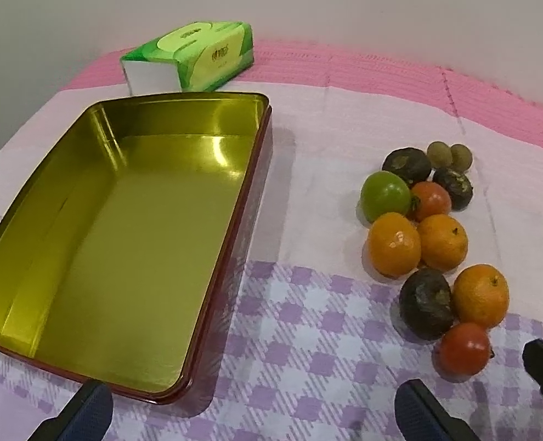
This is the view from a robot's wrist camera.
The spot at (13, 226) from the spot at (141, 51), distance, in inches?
About 9.5 in
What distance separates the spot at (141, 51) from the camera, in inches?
About 13.2 in
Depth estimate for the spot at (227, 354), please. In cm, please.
About 18.1 cm
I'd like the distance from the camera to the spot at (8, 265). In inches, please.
About 7.8 in
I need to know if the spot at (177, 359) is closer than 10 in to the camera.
Yes
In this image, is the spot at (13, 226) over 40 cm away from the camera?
No
